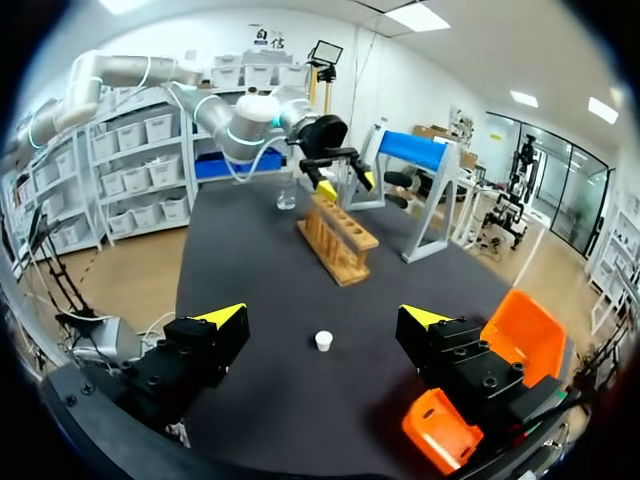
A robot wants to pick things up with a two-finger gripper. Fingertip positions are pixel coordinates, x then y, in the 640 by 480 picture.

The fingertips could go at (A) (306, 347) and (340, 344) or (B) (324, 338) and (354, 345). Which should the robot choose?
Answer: A

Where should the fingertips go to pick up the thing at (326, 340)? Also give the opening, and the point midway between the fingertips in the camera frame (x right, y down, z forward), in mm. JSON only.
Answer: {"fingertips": [[308, 344], [337, 345]], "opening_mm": 41, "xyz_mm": [-2, 154, 264]}

